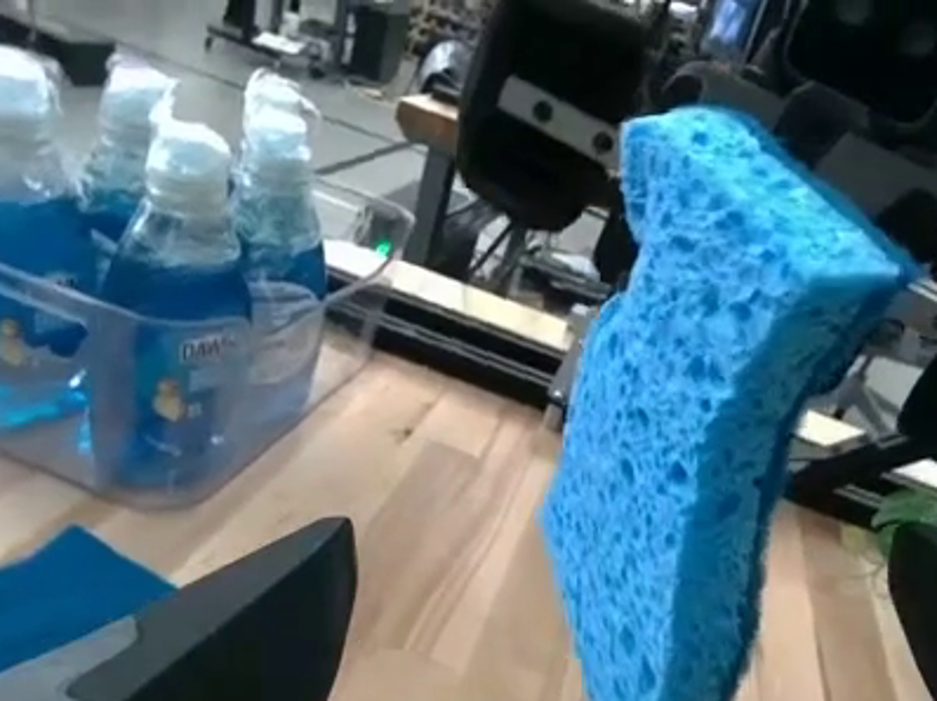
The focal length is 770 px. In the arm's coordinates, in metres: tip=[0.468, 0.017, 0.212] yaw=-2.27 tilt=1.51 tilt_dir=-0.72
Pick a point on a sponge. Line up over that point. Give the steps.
Sponge: at (768, 274)
Spot straight below the gripper: (638, 563)
Error right in the image ≈ 0.001 m
Error up in the image ≈ 0.001 m
Image right, in the arm's axes = (cos(yaw), sin(yaw)) = (cos(-2.27), sin(-2.27)) = (-0.644, -0.765)
Image up, in the arm's axes = (-sin(yaw), cos(yaw)) = (0.765, -0.644)
Move = error right * image right + error up * image up = 0.001 * (-0.644, -0.765) + 0.001 * (0.765, -0.644) = (0.000, -0.001) m
Goal = tip + move = (0.468, 0.017) + (0.000, -0.001) = (0.468, 0.016) m
Length of the move = sqrt(0.000^2 + (-0.001)^2) = 0.001 m
Lined up before the move (within 0.02 m)? 0.001 < 0.02, so yes
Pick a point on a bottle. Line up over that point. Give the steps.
Bottle: at (168, 386)
Spot straight below the gripper: (638, 563)
Error right in the image ≈ -0.162 m
Error up in the image ≈ 0.224 m
Image right, in the arm's axes = (cos(yaw), sin(yaw)) = (cos(-2.27), sin(-2.27)) = (-0.644, -0.765)
Image up, in the arm's axes = (-sin(yaw), cos(yaw)) = (0.765, -0.644)
Move = error right * image right + error up * image up = -0.162 * (-0.644, -0.765) + 0.224 * (0.765, -0.644) = (0.276, -0.020) m
Goal = tip + move = (0.468, 0.017) + (0.276, -0.020) = (0.744, -0.003) m
Length of the move = sqrt(0.276^2 + (-0.020)^2) = 0.277 m
Lined up before the move (within 0.02 m)? 0.277 >= 0.02, so no
